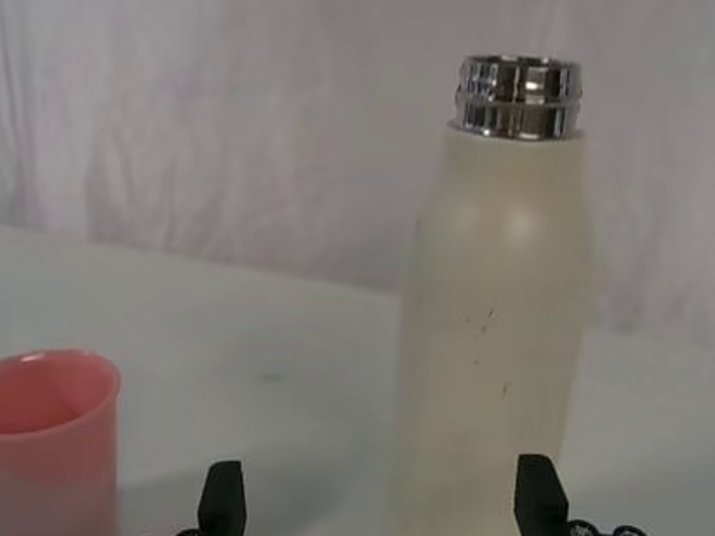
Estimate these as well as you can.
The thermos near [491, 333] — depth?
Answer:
21.1 centimeters.
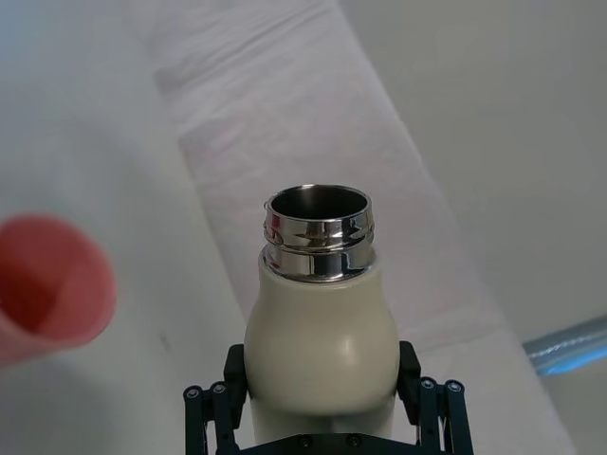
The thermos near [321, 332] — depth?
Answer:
13.9 centimeters.
